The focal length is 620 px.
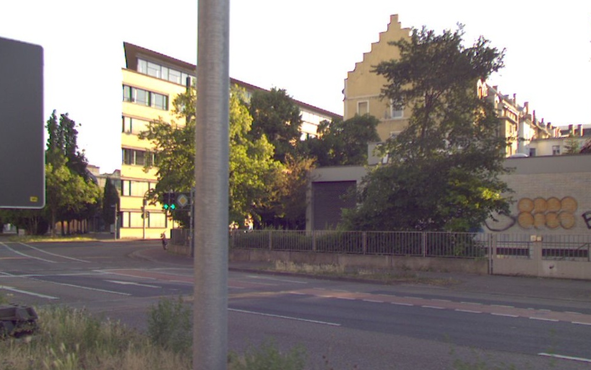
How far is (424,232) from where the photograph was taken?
22.9m

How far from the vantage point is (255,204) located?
3580 cm

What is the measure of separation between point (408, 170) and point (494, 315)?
12400mm

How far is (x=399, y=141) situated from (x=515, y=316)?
12151 mm

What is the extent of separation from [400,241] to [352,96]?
46562 millimetres

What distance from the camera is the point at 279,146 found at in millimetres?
46133

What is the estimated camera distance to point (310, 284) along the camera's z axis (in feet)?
63.0

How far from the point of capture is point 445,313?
37.3ft

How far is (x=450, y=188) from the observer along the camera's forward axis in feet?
70.5

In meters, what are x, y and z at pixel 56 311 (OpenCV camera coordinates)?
(-4.23, 2.17, 10.74)

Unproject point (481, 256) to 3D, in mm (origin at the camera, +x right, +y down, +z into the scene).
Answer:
(6112, 2277, 20412)

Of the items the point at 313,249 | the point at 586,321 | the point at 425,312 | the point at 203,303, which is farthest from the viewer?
the point at 313,249

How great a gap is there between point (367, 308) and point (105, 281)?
10.2 metres

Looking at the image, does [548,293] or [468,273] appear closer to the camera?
[548,293]

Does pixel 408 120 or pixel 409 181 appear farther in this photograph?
pixel 408 120

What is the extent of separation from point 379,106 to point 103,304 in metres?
56.3

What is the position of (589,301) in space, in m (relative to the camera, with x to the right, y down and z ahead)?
(6.85, 2.64, 14.48)

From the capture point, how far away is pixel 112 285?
17.4 metres

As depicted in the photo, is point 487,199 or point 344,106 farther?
point 344,106

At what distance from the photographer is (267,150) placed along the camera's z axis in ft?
137

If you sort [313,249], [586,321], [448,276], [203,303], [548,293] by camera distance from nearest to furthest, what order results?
[586,321] → [203,303] → [548,293] → [448,276] → [313,249]

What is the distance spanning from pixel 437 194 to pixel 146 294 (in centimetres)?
1112

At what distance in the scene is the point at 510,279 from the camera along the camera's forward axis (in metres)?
19.6
